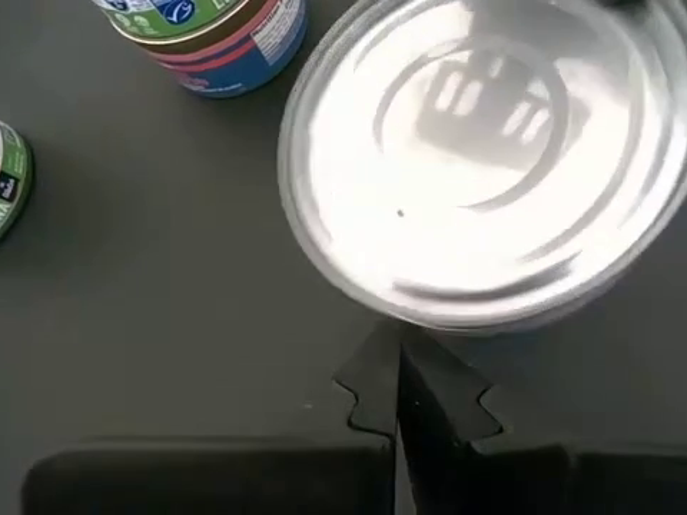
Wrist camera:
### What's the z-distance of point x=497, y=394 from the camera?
6.9 centimetres

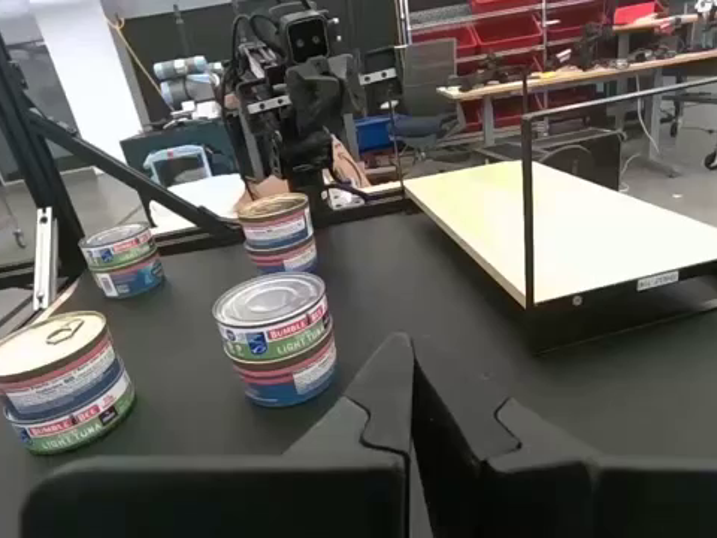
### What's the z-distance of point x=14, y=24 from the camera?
388.7 centimetres

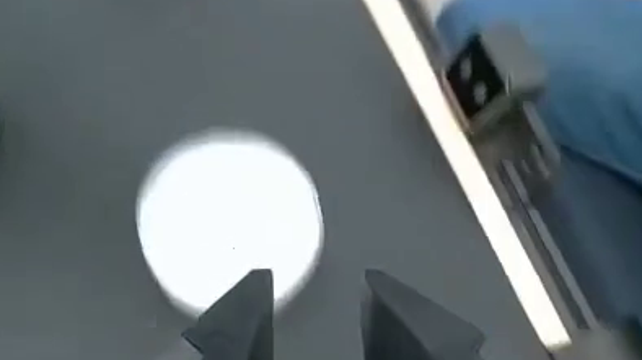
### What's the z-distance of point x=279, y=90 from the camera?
32.2 centimetres

